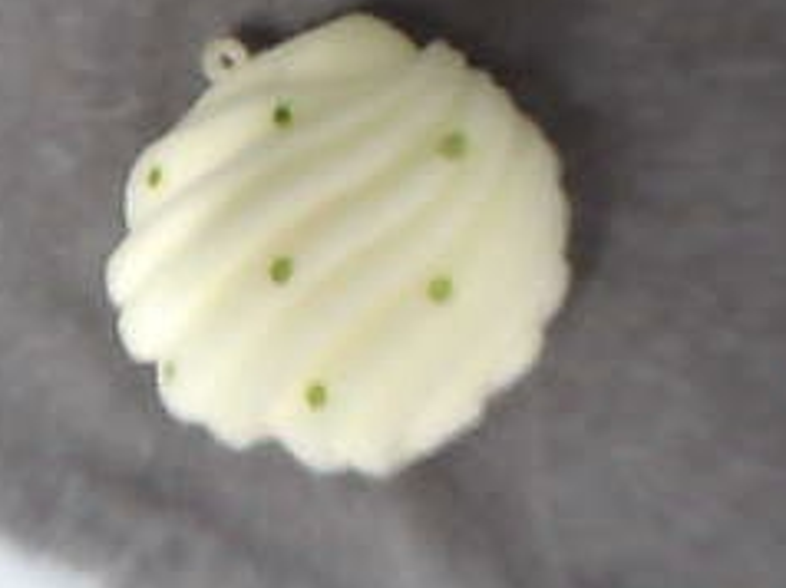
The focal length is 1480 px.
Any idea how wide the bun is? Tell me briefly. Close to 54 millimeters.
